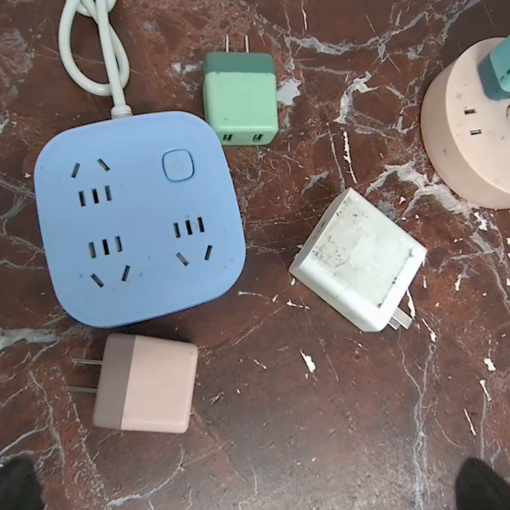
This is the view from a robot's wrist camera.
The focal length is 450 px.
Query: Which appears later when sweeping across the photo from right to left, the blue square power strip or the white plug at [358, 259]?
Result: The blue square power strip
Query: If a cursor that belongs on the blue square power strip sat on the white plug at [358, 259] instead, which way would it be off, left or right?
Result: Right
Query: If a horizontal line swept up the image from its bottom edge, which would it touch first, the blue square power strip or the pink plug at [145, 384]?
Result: The pink plug
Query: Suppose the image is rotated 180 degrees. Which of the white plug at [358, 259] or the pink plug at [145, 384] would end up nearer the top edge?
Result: The pink plug
